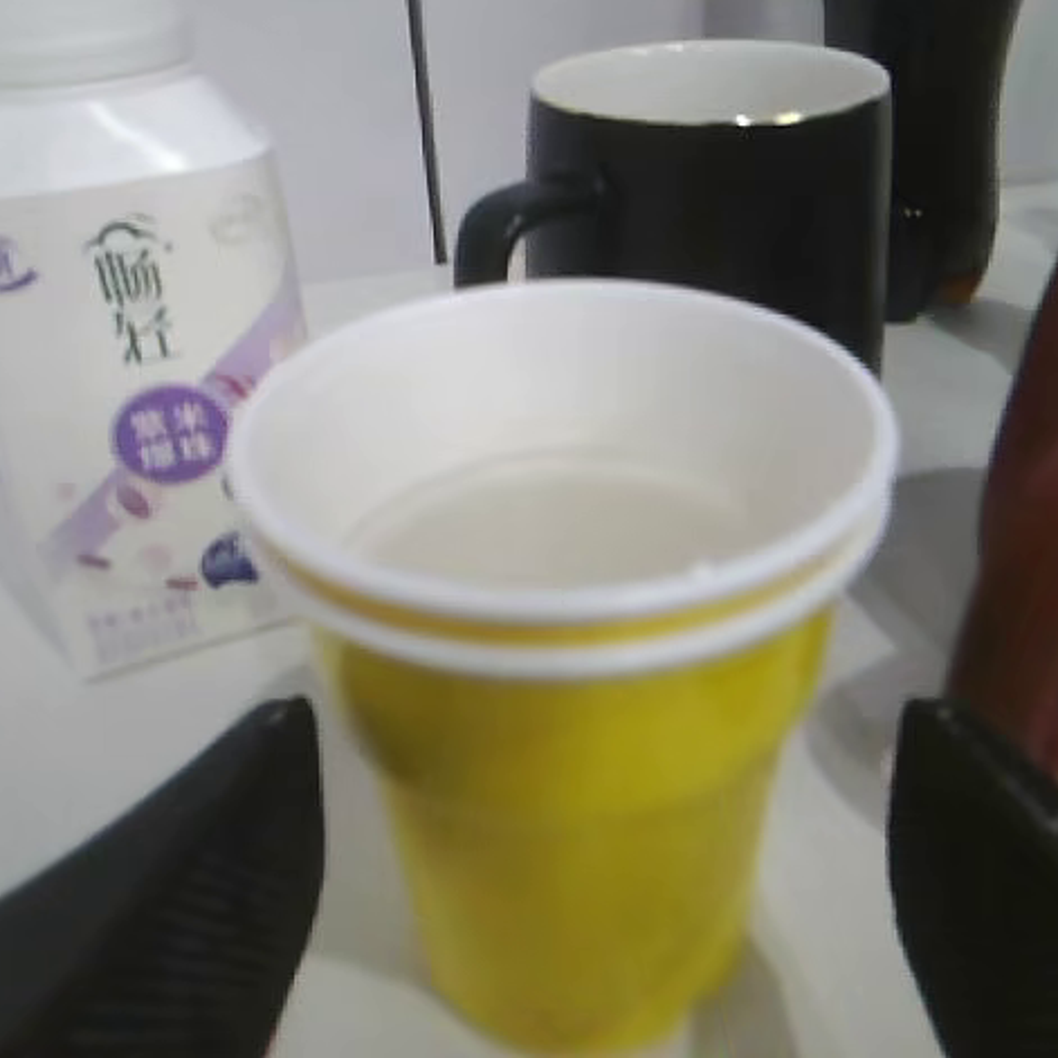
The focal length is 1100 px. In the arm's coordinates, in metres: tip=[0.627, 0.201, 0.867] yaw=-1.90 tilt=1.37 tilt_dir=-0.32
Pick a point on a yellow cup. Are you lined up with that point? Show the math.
Yellow cup: pixel (576, 724)
Going straight down, the gripper lands at: (607, 970)
Error right in the image ~ -0.001 m
Error up in the image ~ -0.012 m, after correcting for the viewing angle (in raw pixels, the point is above the landing spot)
Image right, in the arm's axes = (cos(yaw), sin(yaw)) = (cos(-1.90), sin(-1.90)) = (-0.323, -0.946)
Image up, in the arm's axes = (-sin(yaw), cos(yaw)) = (0.946, -0.323)
Move = error right * image right + error up * image up = -0.001 * (-0.323, -0.946) + (-0.012) * (0.946, -0.323) = (-0.011, 0.005) m
Goal = tip + move = (0.627, 0.201) + (-0.011, 0.005) = (0.616, 0.206) m
Length of the move = sqrt((-0.011)**2 + 0.005**2) = 0.012 m
Lined up (within 0.02 m)? 0.012 < 0.02, so yes
